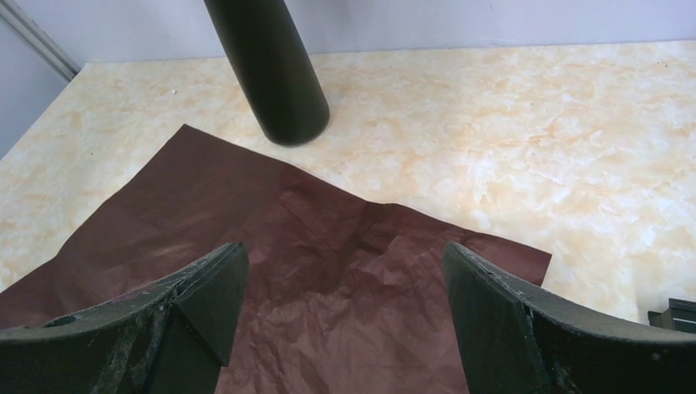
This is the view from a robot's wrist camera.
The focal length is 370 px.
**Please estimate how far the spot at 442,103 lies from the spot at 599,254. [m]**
0.263m

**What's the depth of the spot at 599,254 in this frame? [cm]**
34.4cm

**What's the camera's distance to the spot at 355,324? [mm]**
350mm

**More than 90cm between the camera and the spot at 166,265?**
no

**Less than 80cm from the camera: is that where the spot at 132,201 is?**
yes

